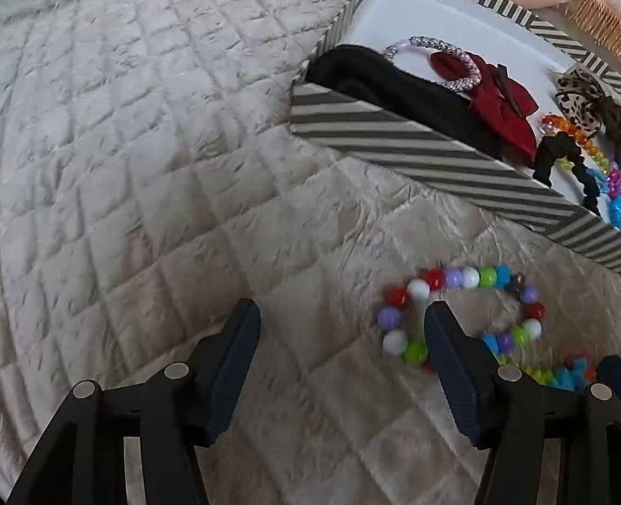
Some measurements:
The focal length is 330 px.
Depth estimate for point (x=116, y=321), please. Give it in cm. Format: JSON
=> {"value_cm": 11.8}
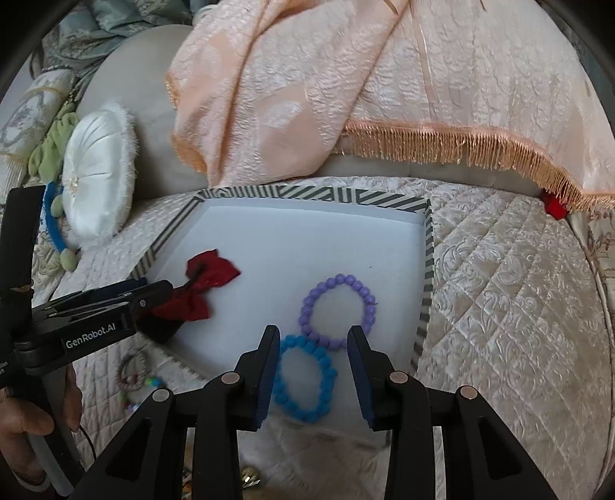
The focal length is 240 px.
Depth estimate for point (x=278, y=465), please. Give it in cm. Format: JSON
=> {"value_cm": 13.0}
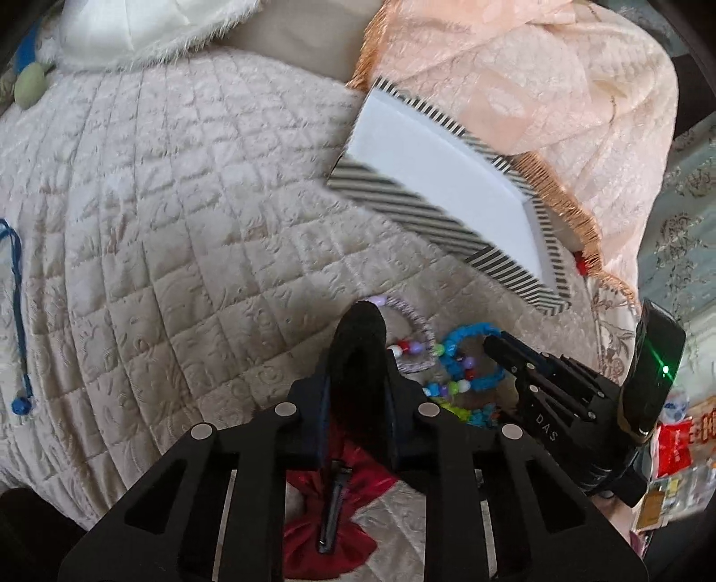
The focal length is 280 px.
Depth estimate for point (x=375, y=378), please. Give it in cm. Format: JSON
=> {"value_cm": 10.5}
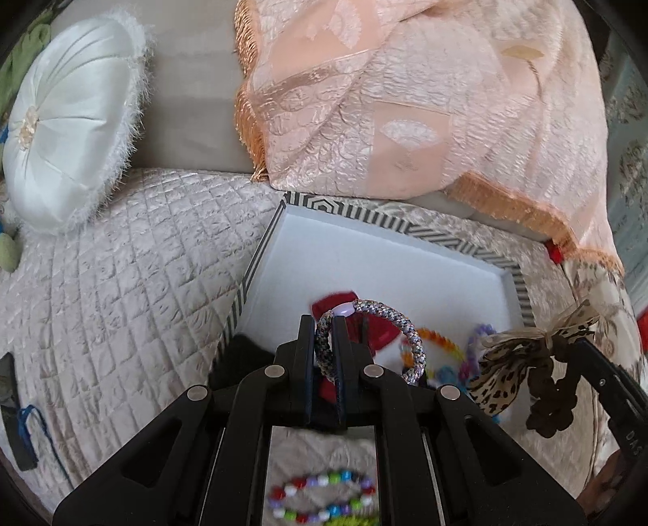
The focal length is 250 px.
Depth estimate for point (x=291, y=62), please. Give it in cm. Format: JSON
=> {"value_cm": 20.8}
